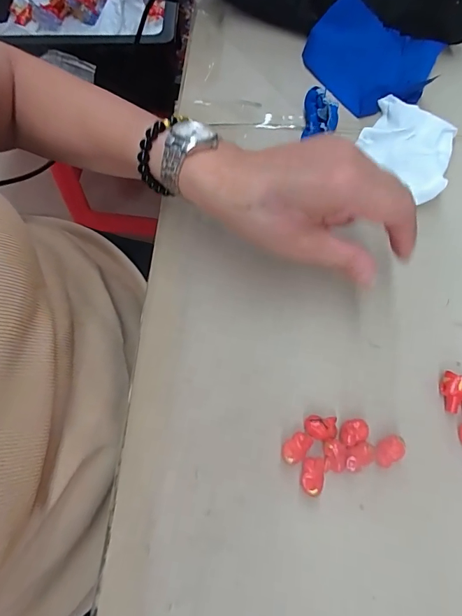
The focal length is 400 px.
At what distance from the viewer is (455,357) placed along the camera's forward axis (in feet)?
0.931

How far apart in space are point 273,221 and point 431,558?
217 mm

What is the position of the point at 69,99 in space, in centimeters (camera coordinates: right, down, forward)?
(-12.4, -16.2, 28.9)

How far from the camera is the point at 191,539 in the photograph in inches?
10.00

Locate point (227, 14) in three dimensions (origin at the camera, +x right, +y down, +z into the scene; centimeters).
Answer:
(-0.3, -32.0, 39.1)

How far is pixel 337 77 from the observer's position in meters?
0.350

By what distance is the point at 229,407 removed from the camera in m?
0.276

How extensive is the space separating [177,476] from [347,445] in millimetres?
109

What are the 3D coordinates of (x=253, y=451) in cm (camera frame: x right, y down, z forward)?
(1.5, 8.9, 26.8)

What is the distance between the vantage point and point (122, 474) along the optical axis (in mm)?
275

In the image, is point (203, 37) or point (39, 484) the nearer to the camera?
point (39, 484)

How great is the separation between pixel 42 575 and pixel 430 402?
0.282 meters

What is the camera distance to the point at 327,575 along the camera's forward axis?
0.247 metres

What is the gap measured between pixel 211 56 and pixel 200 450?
0.357 m

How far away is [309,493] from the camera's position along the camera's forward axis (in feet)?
0.825

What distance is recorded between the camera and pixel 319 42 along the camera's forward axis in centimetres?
34.9

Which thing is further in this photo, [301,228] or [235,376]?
[235,376]

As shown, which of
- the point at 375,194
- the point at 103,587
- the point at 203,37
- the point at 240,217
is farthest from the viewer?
the point at 203,37

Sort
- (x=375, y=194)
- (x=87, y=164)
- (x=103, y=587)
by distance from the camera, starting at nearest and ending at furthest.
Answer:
1. (x=375, y=194)
2. (x=103, y=587)
3. (x=87, y=164)

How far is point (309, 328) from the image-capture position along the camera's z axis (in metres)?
0.284

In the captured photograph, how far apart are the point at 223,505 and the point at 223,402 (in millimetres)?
59

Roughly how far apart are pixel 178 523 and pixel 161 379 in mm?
86

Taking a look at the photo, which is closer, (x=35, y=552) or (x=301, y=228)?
(x=301, y=228)
